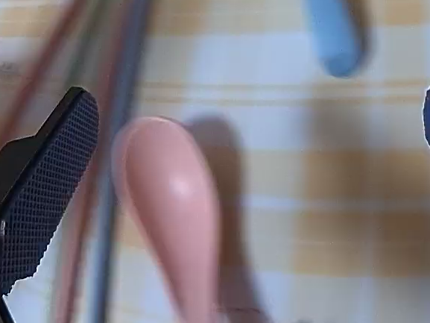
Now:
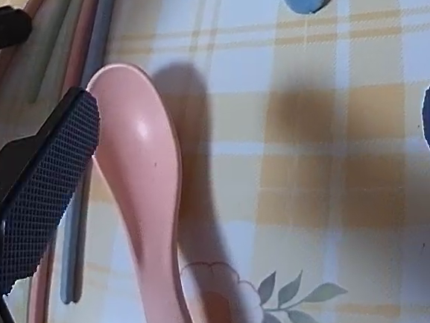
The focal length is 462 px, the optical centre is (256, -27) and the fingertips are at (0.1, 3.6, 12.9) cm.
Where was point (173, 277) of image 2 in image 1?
[208, 319]
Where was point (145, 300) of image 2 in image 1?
out of view
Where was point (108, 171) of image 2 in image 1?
[142, 218]
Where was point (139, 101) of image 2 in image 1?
[176, 153]
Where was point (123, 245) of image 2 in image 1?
[157, 289]
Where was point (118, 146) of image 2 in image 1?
[152, 194]
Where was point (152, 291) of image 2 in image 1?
out of view
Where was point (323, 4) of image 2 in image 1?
[356, 68]
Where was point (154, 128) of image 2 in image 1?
[191, 179]
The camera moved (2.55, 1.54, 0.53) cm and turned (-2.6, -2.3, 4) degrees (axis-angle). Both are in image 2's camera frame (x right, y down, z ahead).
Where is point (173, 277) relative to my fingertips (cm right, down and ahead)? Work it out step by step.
In image 1: (208, 319)
Lens distortion: too large to triangulate
Depth by eye ≈ 11.9 cm
Right of the camera ≈ -2.6 cm
Down from the camera ≈ 9.4 cm
Offset = (right, down, depth) − fingertips = (-2.6, 9.4, 11.9) − (0.1, 3.6, 12.9) = (-2.7, 5.8, -1.0) cm
If I closed now, would that point be between the fingertips? no
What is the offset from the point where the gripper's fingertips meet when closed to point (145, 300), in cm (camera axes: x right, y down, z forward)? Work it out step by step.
In image 1: out of view, so can't triangulate
Depth by eye ≈ 11.5 cm
Right of the camera ≈ -3.5 cm
Down from the camera ≈ 10.3 cm
Offset = (right, down, depth) − fingertips = (-3.5, 10.3, 11.5) − (0.1, 3.6, 12.9) = (-3.6, 6.7, -1.4) cm
If I closed now, would that point be between the fingertips? no
